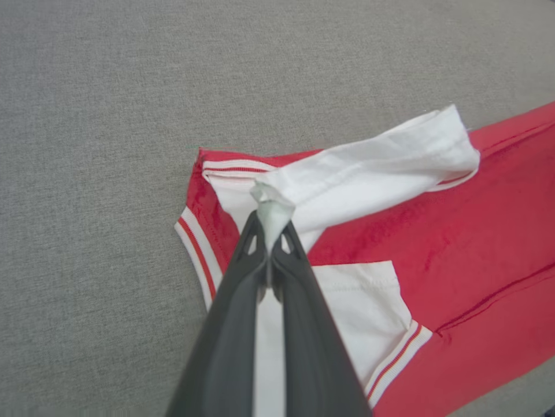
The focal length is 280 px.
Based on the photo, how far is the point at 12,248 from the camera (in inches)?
6.38

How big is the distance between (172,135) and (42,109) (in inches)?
3.85

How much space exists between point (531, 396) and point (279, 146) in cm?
29.8

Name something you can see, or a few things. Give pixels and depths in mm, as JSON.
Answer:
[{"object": "white cloth", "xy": [352, 173], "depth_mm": 127}]

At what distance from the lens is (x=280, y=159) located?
8.43 inches

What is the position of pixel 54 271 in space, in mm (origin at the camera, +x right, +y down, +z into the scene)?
(-139, 39, 164)

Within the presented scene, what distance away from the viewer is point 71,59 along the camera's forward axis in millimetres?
210

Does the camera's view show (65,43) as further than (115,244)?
Yes

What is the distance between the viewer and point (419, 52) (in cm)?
30.6

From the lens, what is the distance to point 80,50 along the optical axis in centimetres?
21.5

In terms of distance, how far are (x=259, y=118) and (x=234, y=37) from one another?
3.62 inches

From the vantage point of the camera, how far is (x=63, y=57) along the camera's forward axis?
0.21 metres

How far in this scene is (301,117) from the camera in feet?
0.79

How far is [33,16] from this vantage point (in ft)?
0.72

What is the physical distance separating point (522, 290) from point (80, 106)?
0.39m

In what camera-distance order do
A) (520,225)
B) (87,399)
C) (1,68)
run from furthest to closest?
(520,225)
(1,68)
(87,399)

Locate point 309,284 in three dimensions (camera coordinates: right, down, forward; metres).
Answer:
(0.008, 0.019, 0.073)

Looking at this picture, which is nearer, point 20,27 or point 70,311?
point 70,311
